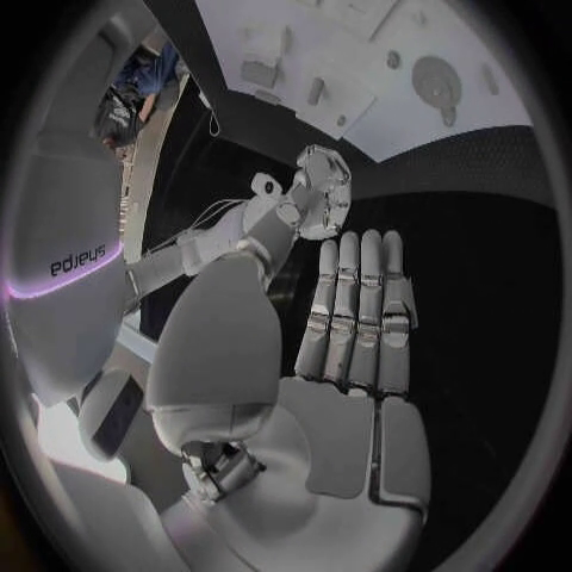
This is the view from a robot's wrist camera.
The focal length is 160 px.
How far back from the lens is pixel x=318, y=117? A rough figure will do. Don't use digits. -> Ten inches
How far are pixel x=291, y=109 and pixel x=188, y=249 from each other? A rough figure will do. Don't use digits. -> Fifteen inches
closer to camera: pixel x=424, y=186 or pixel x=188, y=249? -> Pixel x=424, y=186
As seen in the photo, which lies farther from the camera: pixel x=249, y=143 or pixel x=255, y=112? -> Pixel x=249, y=143
